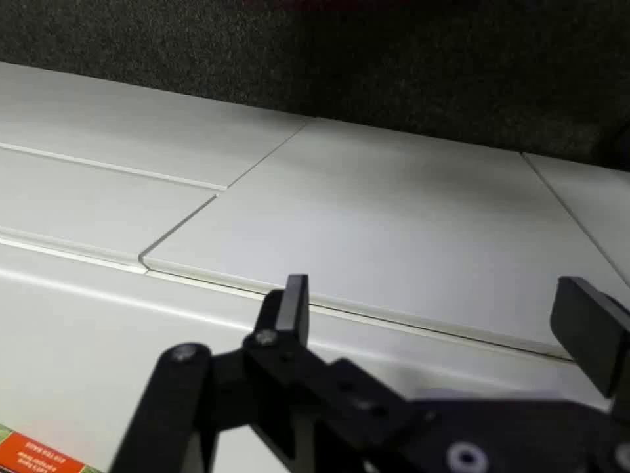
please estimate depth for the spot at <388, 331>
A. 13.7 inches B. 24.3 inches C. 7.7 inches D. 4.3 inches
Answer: A
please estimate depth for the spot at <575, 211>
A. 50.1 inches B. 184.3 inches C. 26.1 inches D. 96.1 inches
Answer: C
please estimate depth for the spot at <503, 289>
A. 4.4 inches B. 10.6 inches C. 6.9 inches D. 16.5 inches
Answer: D
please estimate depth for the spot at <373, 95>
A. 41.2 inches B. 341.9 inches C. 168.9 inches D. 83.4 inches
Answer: A
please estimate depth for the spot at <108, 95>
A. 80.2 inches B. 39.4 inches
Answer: B
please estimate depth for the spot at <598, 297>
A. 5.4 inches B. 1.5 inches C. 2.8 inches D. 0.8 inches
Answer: A
